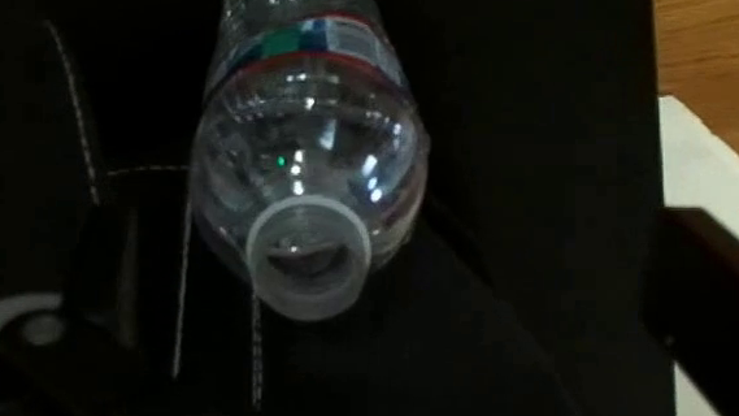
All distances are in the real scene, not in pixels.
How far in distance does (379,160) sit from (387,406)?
99mm

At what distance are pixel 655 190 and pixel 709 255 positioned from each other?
30.9 cm

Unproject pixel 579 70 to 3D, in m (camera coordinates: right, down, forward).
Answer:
(0.087, -0.058, 0.418)

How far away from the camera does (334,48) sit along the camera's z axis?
269mm

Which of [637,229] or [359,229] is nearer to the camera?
[359,229]

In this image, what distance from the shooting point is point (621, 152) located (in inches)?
17.31

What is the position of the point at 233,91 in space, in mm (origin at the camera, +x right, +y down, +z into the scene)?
(-37, -32, 256)

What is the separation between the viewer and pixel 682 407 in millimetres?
555

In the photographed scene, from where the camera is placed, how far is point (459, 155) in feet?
1.420

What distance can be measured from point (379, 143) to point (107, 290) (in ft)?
0.446

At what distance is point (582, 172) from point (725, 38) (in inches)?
20.72

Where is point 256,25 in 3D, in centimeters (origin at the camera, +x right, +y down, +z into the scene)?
(-3.6, -5.9, 30.1)

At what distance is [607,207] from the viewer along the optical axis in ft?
1.488

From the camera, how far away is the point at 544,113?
0.427m

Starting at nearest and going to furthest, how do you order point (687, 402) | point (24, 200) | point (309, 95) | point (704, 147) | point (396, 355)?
1. point (24, 200)
2. point (309, 95)
3. point (396, 355)
4. point (687, 402)
5. point (704, 147)

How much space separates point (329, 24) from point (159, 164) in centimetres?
13.1

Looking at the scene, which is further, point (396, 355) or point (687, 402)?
point (687, 402)

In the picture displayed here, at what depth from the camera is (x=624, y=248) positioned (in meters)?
0.466

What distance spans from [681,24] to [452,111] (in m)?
0.537

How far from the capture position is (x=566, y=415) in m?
0.332

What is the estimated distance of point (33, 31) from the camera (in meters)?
0.233

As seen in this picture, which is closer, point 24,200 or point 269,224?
point 24,200

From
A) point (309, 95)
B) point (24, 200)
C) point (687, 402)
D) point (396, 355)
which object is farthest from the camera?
point (687, 402)
